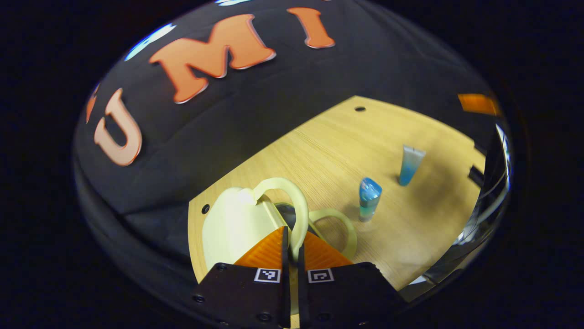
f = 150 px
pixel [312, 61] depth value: 47.7 centimetres
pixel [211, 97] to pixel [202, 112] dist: 7.2 centimetres
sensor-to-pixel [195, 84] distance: 36.3 centimetres
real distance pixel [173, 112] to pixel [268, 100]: 38.4 centimetres
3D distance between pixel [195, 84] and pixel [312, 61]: 49.0 centimetres
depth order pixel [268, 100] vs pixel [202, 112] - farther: pixel [268, 100]
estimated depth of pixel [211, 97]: 41.8 centimetres
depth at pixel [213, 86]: 40.0 centimetres
